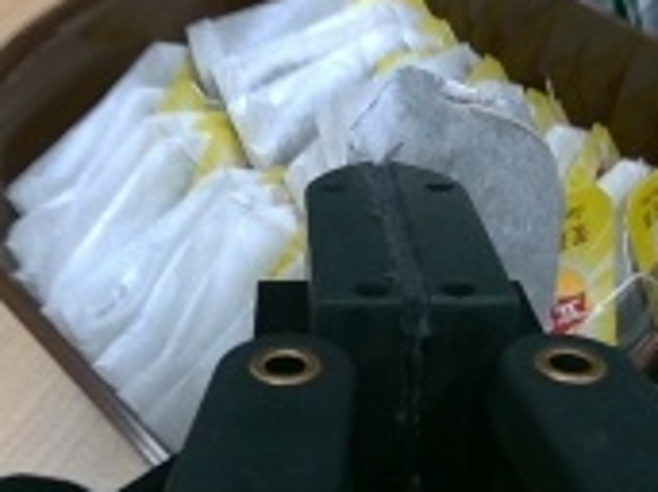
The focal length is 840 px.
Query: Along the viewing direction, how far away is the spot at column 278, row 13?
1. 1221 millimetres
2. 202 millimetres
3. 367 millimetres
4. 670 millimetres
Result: 2.
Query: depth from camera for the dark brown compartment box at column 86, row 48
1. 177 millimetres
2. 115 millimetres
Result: 1.
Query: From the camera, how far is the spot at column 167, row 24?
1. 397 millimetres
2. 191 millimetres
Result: 2.
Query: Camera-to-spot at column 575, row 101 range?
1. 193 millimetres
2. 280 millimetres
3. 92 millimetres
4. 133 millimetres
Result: 1.
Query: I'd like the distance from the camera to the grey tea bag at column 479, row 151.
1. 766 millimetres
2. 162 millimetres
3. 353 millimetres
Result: 2.
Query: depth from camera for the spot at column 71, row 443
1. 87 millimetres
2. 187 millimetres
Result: 2.
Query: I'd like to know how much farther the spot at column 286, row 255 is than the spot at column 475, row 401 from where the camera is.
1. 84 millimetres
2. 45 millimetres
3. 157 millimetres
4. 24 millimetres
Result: 1.
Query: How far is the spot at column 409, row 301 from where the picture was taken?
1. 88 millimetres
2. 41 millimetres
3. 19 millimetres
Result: 1.
